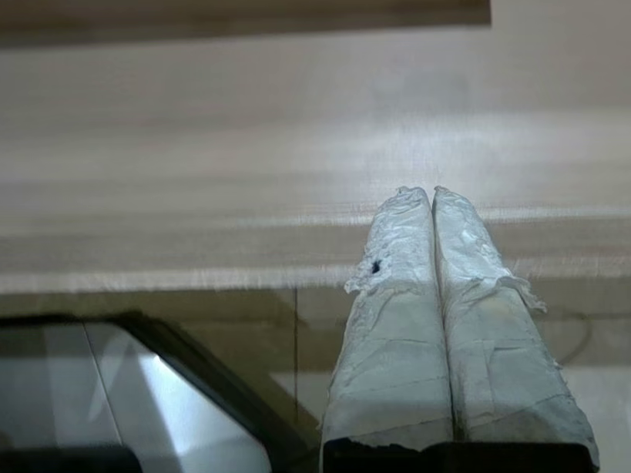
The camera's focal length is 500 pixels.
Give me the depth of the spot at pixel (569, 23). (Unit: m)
0.30 m or so.
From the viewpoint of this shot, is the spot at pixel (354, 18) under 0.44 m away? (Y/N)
Y
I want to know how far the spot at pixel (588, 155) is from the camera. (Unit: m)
Approximately 0.29 m.
